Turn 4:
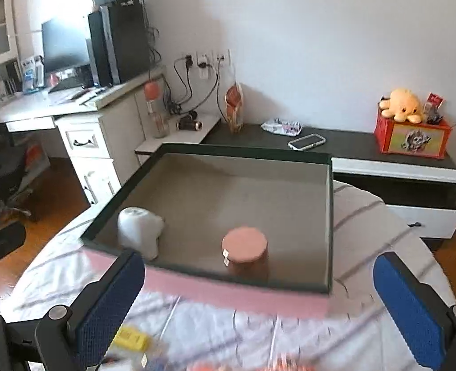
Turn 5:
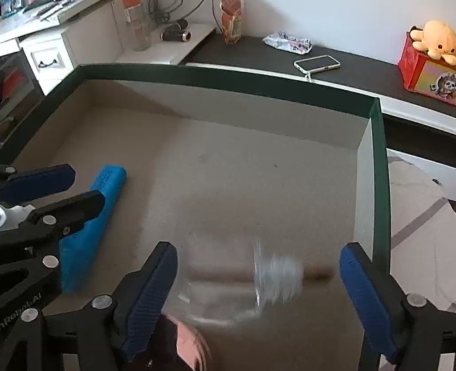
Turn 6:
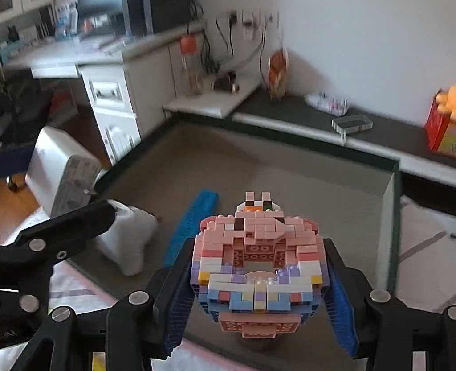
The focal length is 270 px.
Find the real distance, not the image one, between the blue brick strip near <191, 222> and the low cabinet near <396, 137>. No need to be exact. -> 960 mm
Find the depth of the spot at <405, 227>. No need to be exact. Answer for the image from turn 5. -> 161 mm
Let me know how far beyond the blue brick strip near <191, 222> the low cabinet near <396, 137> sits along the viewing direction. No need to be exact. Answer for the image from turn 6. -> 643 mm
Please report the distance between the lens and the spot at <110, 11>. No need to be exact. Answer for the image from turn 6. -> 1153 mm
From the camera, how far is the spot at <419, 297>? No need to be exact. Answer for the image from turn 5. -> 66 mm
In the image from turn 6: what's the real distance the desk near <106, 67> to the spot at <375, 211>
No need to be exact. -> 984 mm
